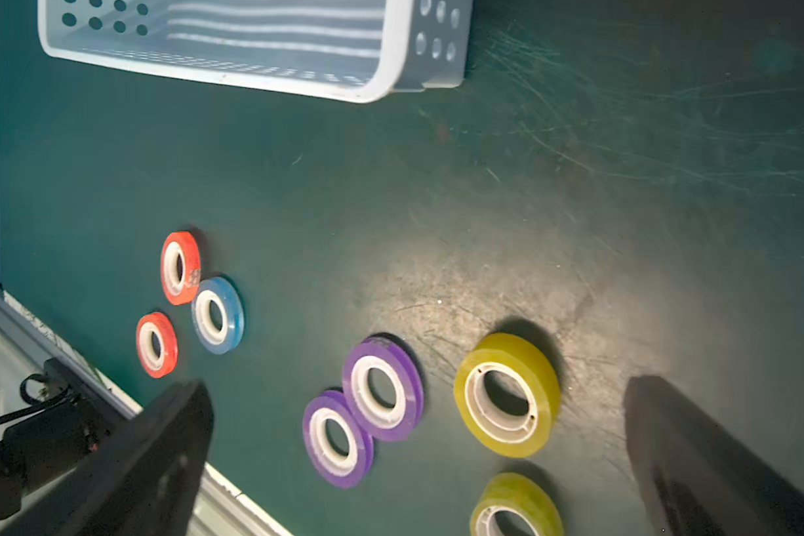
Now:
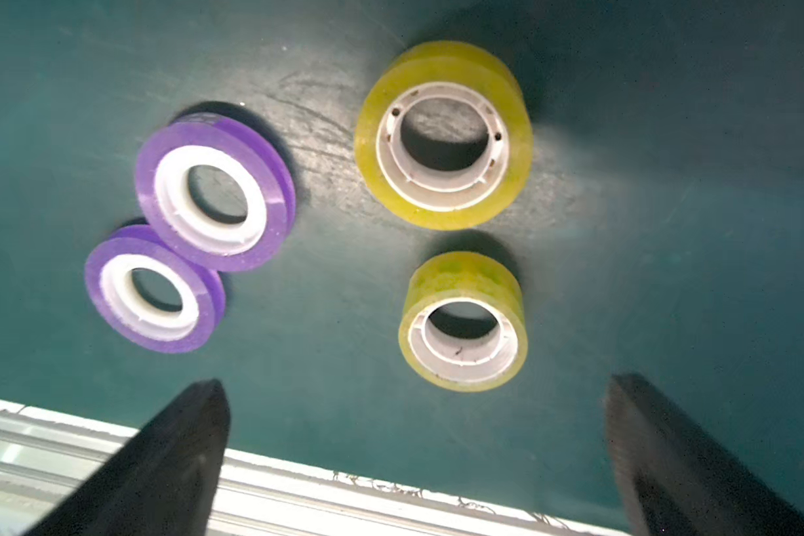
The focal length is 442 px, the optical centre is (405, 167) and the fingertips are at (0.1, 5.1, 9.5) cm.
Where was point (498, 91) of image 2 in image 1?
[531, 379]
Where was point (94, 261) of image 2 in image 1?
[310, 407]
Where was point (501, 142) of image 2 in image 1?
[534, 407]
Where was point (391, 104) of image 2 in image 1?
[477, 366]
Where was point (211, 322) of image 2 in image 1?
[362, 470]
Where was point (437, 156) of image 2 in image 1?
[506, 401]
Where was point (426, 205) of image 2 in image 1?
[491, 434]
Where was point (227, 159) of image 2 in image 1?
[390, 369]
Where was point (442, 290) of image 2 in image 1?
[500, 498]
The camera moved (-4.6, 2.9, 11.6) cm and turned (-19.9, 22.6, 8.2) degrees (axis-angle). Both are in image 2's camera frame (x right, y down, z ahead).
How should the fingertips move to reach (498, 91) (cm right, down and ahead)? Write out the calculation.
In image 1: (531, 379)
Lens distortion: small
With the camera's turn undone = (531, 379) rotated by (19.9, -22.6, -8.2) degrees = (364, 200)
Disparity in x = 364 - 498 = -134 px
Pixels from centre = 364 - 405 = -41 px
Depth = (focal length * move right - pixels from centre * move ahead) / disparity = (442 * (-4.6) - (-41) * 11.6) / (-134) = (-2033.2 - (-475.6)) / (-134) = -1557.6 / (-134) = 11.6 cm
Right of the camera = (x - centre x) * depth / focal length = (498 - 405) * 11.6 / 442 = 2.4 cm
Down from the camera = (y - centre y) * depth / focal length = (91 - 167) * 11.6 / 442 = -2.0 cm
From the fingertips = (right, down, depth) - fingertips = (2.4, -2.0, 11.6) - (0.1, 5.1, 9.5) = (2.3, -7.1, 2.1) cm
Is that point where the fingertips would close? no
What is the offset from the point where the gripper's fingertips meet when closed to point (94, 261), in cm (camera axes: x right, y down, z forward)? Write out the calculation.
In image 1: (310, 407)
Lens distortion: small, but non-square pixels can throw off triangulation
Depth by eye ~ 17.0 cm
Right of the camera ~ -12.0 cm
Down from the camera ~ 3.4 cm
From the fingertips = (right, down, depth) - fingertips = (-12.0, 3.4, 17.0) - (0.1, 5.1, 9.5) = (-12.1, -1.7, 7.5) cm
Is that point where the fingertips would close? no
